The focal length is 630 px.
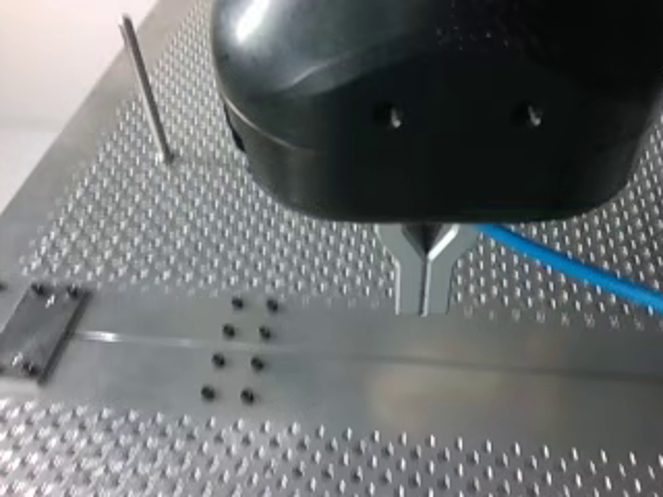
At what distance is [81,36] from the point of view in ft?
5.478

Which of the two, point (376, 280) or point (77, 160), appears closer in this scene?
point (376, 280)

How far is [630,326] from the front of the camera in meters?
0.504

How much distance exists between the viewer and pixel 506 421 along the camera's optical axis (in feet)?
1.477

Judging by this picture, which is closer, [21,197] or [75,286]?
[75,286]

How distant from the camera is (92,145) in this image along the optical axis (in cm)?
71.0

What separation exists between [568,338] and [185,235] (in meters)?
0.356

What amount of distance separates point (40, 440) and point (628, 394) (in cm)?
43.2

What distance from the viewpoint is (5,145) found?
6.041ft

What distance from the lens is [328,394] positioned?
47.5cm

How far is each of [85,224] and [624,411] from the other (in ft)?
1.647

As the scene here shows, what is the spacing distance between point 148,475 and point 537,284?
0.345 m

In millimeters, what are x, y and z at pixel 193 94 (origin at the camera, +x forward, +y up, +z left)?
(779, 185, 165)

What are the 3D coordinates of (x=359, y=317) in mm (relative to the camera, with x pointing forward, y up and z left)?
(524, -58, -23)

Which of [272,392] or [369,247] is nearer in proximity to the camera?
[272,392]

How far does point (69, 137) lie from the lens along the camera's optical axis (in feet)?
2.371

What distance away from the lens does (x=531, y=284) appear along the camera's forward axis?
0.540 m

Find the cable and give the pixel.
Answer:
[651, 299]
